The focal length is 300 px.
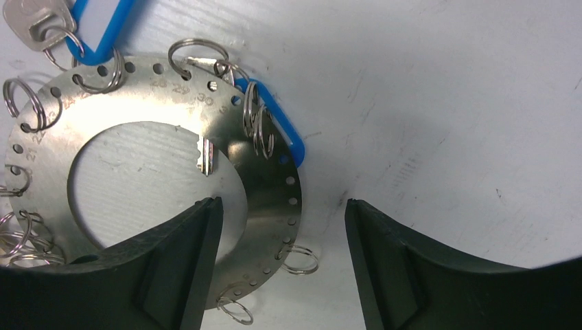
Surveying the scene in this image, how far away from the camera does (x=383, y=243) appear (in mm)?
90

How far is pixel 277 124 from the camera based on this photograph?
136mm

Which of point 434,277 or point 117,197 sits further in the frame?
point 117,197

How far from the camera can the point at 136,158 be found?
140 mm

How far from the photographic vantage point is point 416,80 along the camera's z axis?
13.3cm

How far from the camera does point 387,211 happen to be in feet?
0.52

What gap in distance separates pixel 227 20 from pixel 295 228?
0.10 metres

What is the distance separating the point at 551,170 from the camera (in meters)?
0.16

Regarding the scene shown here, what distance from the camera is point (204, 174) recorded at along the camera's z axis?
144 millimetres

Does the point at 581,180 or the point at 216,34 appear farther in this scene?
the point at 581,180

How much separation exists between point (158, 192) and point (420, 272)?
0.408ft

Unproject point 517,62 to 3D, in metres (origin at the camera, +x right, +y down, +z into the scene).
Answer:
(0.104, -0.046, 0.133)

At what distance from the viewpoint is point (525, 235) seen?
17.1cm

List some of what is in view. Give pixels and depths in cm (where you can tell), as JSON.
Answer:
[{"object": "blue-tagged key", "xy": [31, 24], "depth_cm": 11.6}, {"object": "keyring", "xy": [137, 96]}]

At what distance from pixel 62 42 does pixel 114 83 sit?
0.03 m

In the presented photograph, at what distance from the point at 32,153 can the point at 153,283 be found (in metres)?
0.11

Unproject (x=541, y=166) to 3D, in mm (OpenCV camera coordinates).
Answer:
(132, 1, 154)

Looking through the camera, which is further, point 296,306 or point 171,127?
point 296,306
